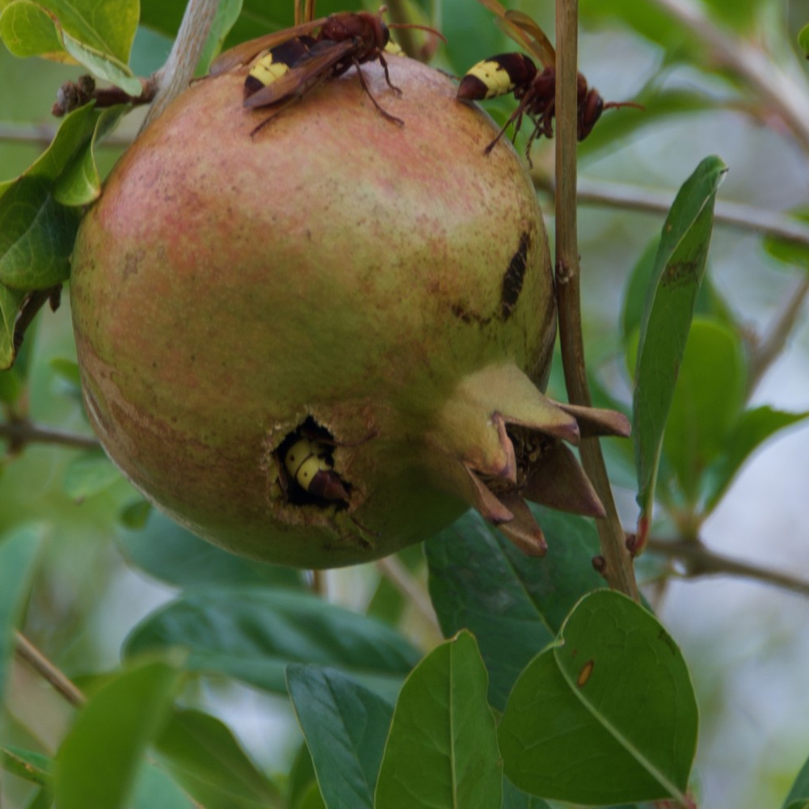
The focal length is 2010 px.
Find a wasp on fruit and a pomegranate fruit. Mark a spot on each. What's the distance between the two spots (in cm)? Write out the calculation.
Wasp on fruit: pixel (311, 53), depth ≈ 31.0 cm
Pomegranate fruit: pixel (326, 324), depth ≈ 28.6 cm
Difference across the image ≈ 4.1 cm
Depth difference = 31.0 - 28.6 = 2.4 cm
Total distance = √(difference across the image² + depth difference²) = √(4.1² + 2.4²) = 4.8 cm
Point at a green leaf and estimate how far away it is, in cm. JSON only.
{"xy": [669, 318], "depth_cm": 32.2}
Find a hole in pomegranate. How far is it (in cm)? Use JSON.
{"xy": [311, 467], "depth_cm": 29.1}
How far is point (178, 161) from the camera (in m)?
0.300
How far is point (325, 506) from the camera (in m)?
0.302
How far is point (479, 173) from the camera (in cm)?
30.3
